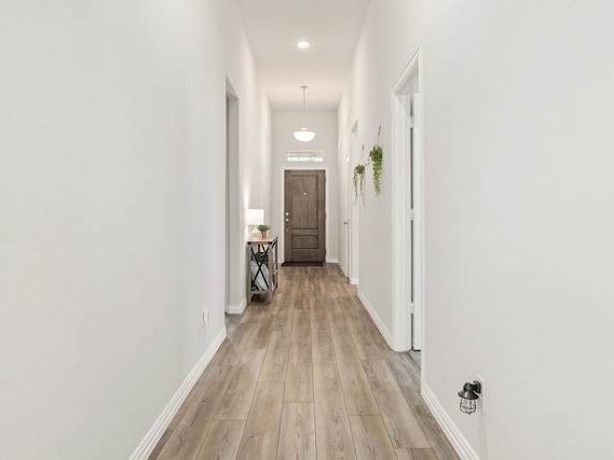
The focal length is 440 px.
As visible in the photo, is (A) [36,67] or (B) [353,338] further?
(B) [353,338]

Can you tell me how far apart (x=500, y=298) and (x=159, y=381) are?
1.60 meters

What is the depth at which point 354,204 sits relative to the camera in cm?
663

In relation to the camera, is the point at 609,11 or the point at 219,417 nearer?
the point at 609,11

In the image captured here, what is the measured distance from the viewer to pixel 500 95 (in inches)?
61.4

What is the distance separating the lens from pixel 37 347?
1175 millimetres

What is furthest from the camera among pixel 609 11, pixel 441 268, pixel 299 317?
pixel 299 317

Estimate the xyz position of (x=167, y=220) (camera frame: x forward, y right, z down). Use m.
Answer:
(2.29, -0.72, -0.05)

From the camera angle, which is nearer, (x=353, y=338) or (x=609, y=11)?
(x=609, y=11)

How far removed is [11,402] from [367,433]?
1.58 metres

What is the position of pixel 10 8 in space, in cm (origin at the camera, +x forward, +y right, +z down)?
(106, -71, -53)

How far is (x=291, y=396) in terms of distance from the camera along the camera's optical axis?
2.60m

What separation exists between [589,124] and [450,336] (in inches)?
51.2

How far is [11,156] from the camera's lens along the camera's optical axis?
1069 mm

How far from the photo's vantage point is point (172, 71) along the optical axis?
2.40m

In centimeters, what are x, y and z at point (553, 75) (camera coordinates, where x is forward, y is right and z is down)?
(122, 69, -43)

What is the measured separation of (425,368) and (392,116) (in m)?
1.94

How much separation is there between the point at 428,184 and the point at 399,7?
154 cm

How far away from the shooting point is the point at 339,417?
91.6 inches

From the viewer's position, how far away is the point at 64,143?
1.30m

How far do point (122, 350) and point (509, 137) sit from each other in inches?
64.1

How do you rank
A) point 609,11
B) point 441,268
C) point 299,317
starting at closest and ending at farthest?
point 609,11, point 441,268, point 299,317

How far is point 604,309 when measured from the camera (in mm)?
1039
